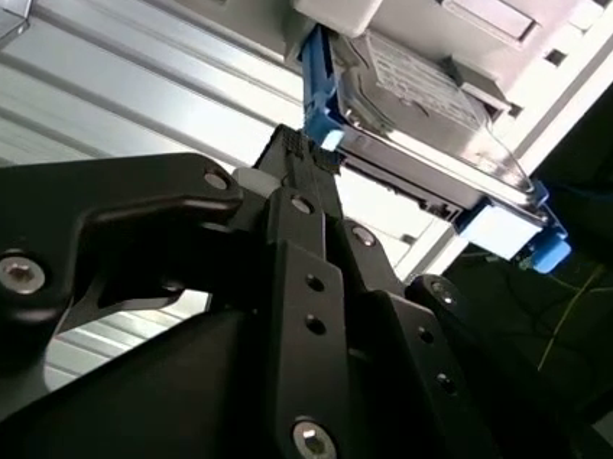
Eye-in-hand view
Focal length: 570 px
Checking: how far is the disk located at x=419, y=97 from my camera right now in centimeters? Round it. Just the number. 27
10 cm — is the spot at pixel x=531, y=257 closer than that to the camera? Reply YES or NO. NO
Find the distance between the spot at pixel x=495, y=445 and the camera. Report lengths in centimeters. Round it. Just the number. 8
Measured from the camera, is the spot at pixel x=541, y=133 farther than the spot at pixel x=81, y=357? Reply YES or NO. NO
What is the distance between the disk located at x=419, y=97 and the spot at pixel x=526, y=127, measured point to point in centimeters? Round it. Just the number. 15
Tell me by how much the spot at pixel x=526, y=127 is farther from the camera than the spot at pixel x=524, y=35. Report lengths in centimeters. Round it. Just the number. 6
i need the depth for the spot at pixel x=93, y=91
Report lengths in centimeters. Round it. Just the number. 36
